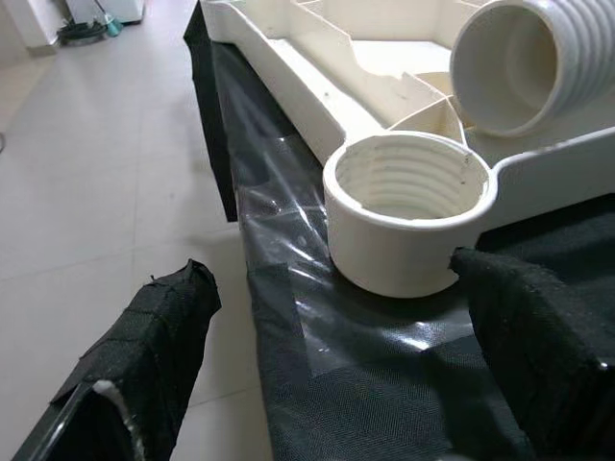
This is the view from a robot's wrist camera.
(1) What depth would a depth sensor at the camera report for pixel (220, 91)?
Options: 50.2 centimetres | 30.3 centimetres | 83.1 centimetres | 137.6 centimetres
Solution: 30.3 centimetres
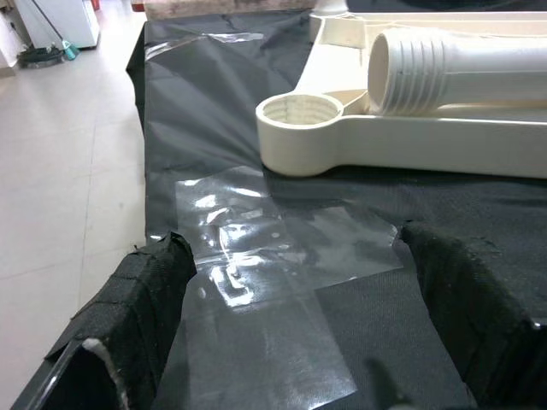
(2) What depth would a depth sensor at the camera report for pixel (459, 186)?
Options: 21.8 centimetres | 10.3 centimetres
Solution: 21.8 centimetres
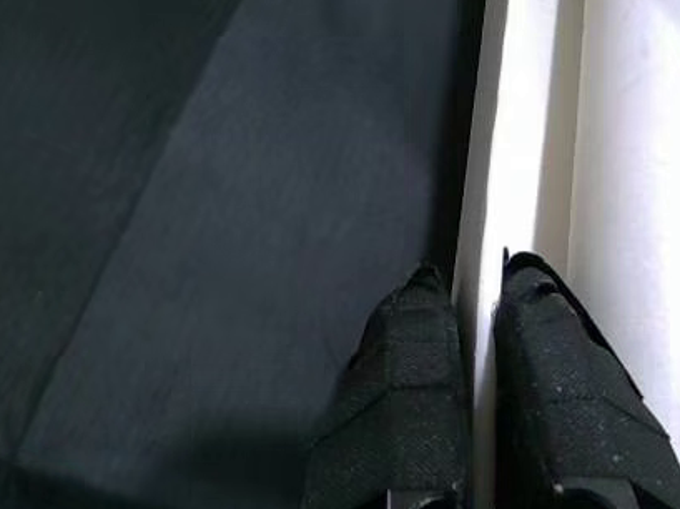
(3) What depth would a depth sensor at the camera report for pixel (29, 182)?
Options: 18.4 centimetres | 11.7 centimetres
Solution: 11.7 centimetres
